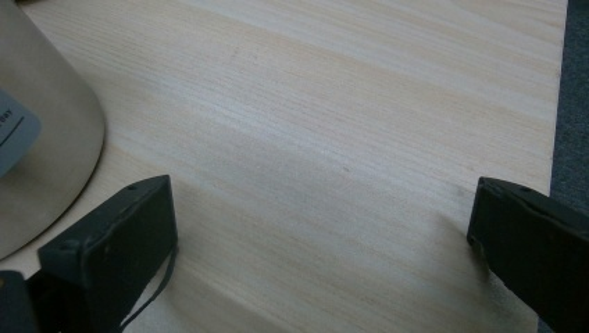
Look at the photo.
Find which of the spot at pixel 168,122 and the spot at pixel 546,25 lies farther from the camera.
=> The spot at pixel 546,25, it's more distant.
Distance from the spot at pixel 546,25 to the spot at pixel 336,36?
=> It comes to 10.5 cm.
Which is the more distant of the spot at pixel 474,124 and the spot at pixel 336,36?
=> The spot at pixel 336,36 is more distant.
